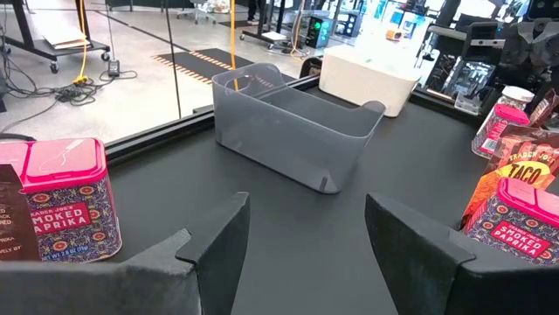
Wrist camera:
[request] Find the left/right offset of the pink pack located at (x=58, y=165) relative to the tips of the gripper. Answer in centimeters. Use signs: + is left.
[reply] 14.5
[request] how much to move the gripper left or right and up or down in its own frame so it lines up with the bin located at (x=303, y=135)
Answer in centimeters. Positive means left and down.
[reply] -1.1, 2.0
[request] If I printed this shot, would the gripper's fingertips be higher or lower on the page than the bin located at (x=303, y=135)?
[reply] Lower.
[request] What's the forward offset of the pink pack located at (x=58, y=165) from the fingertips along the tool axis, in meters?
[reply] 0.061
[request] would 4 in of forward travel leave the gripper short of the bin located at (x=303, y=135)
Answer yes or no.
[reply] Yes.
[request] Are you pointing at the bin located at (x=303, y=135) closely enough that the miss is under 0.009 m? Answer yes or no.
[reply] No.
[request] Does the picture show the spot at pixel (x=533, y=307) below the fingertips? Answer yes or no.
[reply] Yes.
